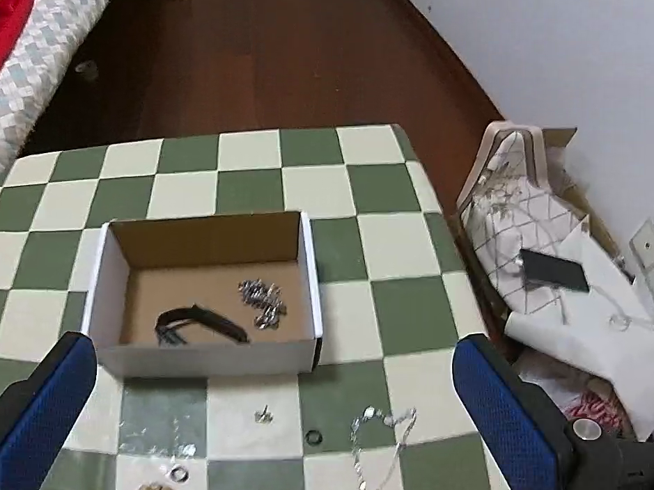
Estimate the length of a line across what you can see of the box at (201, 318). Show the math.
Real span ≈ 13.6 cm
Edges: (196, 218), (204, 376)
Apparent span = sqrt((204 - 196)^2 + (376 - 218)^2) = 158 px
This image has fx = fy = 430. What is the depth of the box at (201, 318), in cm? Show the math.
Distance = focal length * real span / apparent span = 430 * 13.6 / 158 = 37.0 cm
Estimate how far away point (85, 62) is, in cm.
148.1
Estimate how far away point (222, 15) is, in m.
1.796
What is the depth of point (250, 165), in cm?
50.7
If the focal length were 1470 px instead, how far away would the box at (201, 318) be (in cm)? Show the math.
Distance = focal length * real span / apparent span = 1470 * 13.6 / 158 = 126.5 cm
